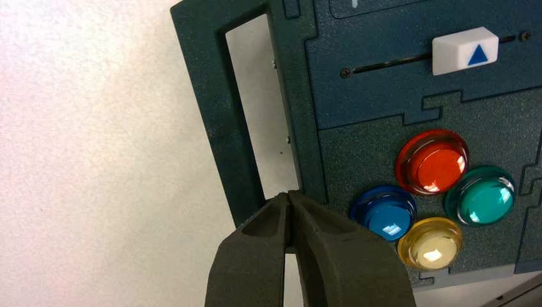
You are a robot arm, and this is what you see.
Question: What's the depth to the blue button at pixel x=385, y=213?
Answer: 12 cm

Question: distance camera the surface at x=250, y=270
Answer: 7 cm

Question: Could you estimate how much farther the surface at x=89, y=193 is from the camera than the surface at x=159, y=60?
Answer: 4 cm

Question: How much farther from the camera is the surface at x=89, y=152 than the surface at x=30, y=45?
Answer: 3 cm

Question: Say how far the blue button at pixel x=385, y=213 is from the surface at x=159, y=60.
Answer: 17 cm

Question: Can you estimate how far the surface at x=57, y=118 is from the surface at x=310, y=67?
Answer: 19 cm

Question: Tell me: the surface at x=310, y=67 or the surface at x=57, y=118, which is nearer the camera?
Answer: the surface at x=310, y=67

